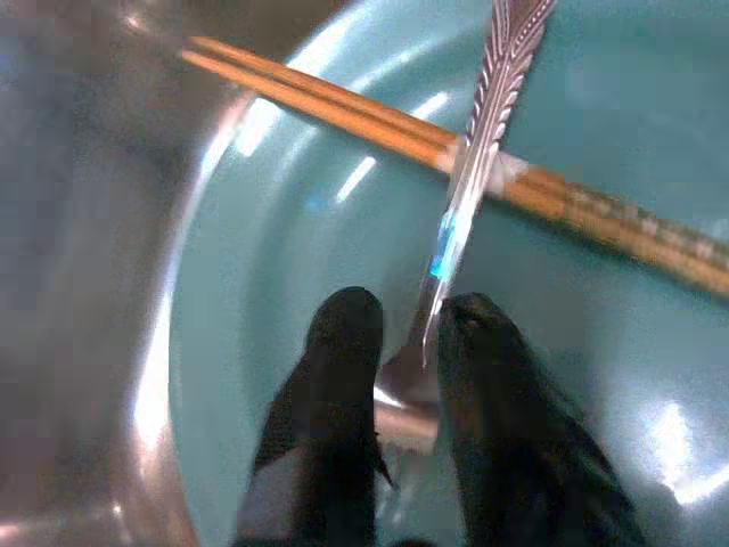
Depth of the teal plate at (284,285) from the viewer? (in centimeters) 15.9
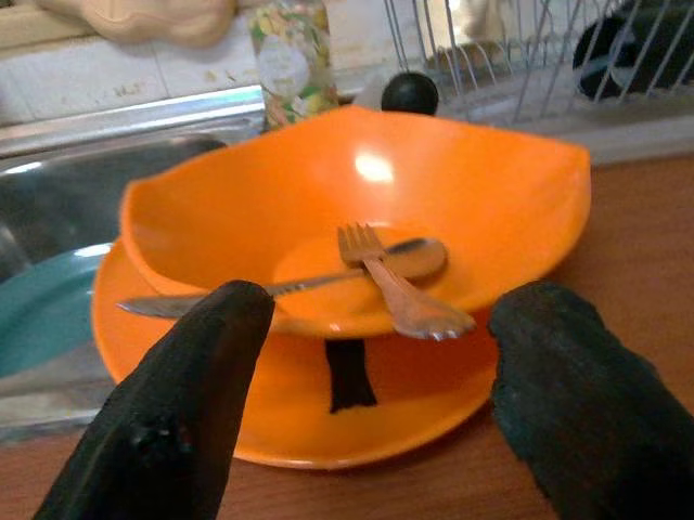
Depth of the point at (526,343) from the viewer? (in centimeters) 8.3
